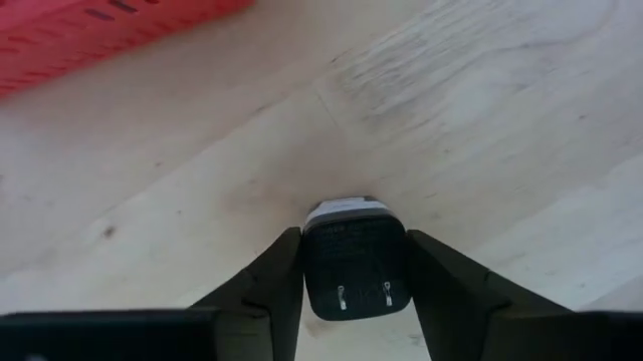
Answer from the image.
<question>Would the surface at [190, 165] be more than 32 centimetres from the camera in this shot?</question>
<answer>no</answer>
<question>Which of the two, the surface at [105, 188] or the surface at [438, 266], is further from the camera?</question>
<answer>the surface at [105, 188]</answer>
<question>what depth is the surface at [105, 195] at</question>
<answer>roughly 13.4 centimetres</answer>
